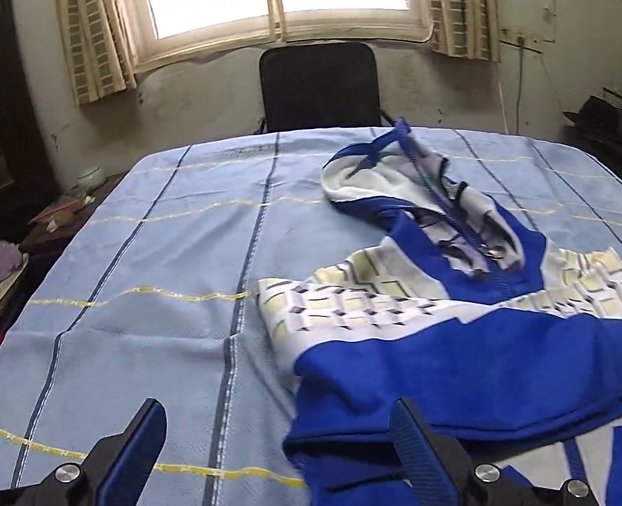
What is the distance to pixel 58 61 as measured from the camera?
103.8cm

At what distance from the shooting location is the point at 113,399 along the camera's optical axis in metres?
0.196

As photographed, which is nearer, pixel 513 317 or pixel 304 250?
pixel 513 317

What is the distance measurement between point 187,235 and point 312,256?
0.467 feet

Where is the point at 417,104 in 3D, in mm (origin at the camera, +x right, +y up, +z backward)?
(430, 608, -1279)

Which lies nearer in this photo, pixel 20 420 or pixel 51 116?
pixel 20 420

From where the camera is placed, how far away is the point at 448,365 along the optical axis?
0.188 m

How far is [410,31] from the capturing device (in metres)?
1.090

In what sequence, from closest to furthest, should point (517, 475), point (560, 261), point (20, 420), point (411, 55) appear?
point (517, 475) → point (20, 420) → point (560, 261) → point (411, 55)

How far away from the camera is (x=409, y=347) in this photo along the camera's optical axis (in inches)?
7.99

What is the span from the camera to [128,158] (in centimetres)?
133.0

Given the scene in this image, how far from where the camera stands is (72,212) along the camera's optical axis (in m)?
1.094

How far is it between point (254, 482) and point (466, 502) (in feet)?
0.431

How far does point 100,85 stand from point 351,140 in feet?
3.348

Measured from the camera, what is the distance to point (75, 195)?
117.4 centimetres

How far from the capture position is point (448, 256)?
0.292 metres

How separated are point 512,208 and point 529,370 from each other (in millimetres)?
254

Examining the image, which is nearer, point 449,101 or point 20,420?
point 20,420

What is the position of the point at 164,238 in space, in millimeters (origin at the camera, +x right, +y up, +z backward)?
(-158, 20, -358)

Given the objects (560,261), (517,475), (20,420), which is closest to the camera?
(517,475)

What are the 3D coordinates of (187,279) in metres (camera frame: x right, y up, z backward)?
(-0.109, -0.022, -0.296)

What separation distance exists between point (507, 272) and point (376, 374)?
6.38 inches

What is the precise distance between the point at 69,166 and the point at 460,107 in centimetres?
171.7
